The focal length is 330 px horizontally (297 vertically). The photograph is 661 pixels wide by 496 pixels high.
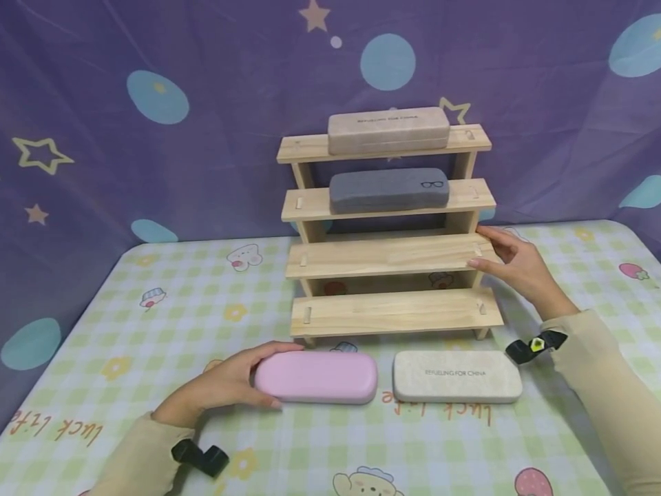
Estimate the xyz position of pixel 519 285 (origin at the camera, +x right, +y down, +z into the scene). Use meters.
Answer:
(0.240, 0.053, 0.394)

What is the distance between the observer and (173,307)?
59.3 cm

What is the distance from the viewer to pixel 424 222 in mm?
622

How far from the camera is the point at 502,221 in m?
0.61

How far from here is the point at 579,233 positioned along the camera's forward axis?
1.881 feet

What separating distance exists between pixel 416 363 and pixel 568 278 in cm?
32.2

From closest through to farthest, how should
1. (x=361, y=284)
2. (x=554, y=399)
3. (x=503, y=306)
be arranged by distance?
(x=554, y=399) → (x=503, y=306) → (x=361, y=284)

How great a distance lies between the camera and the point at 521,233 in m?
0.60

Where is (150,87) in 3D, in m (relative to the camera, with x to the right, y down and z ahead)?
(-0.220, -0.221, 0.433)

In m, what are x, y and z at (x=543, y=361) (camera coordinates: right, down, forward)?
(0.294, 0.175, 0.425)

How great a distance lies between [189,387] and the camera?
1.338 ft

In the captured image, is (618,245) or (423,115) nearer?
(423,115)

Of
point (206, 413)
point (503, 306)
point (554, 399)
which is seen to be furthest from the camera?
point (503, 306)

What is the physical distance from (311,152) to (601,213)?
560 millimetres

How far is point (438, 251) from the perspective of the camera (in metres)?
0.45

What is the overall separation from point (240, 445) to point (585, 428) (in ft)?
1.38

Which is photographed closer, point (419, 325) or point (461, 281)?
point (419, 325)

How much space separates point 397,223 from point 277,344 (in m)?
0.34

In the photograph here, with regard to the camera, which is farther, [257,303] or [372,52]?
[257,303]

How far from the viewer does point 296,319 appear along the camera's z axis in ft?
1.58

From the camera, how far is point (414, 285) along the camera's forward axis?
1.811ft

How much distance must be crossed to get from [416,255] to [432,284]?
127 millimetres

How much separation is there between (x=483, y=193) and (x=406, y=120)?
6.10 inches
